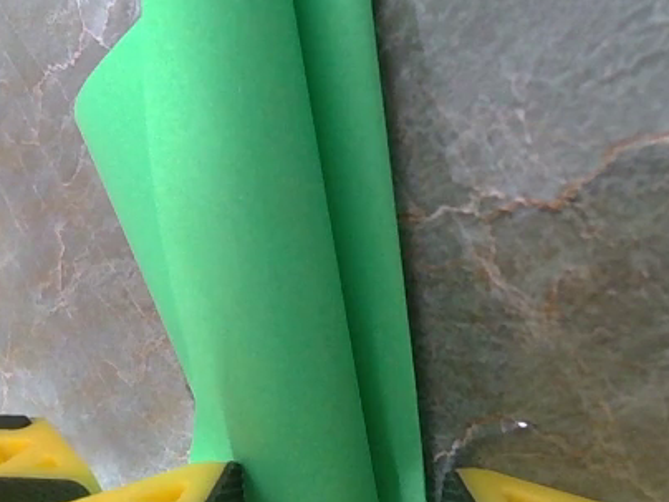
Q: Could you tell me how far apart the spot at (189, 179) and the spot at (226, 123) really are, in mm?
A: approx 9 millimetres
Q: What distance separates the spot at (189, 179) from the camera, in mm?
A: Roughly 80 millimetres from the viewpoint.
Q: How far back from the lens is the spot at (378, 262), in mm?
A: Maybe 83 millimetres.
